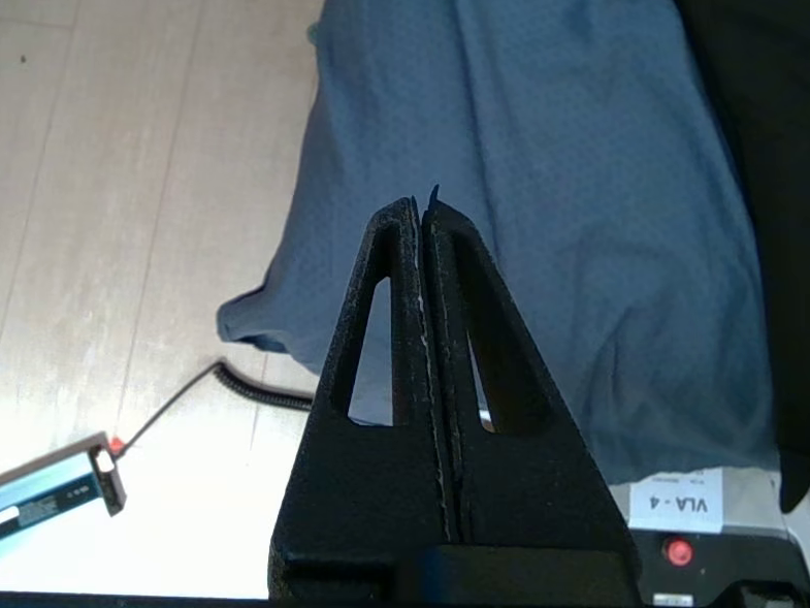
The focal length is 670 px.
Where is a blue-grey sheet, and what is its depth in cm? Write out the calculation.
Location: (512, 90)
Edge pixels: (309, 121), (758, 268)
Apparent span = sqrt((758 - 309)^2 + (268 - 121)^2) = 472 px
Real span ≈ 34.0 cm
Depth = focal length * real span / apparent span = 670 * 34.0 / 472 = 48.3 cm
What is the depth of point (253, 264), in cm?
107.6
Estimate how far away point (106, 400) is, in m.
1.061
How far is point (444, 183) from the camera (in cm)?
45.7
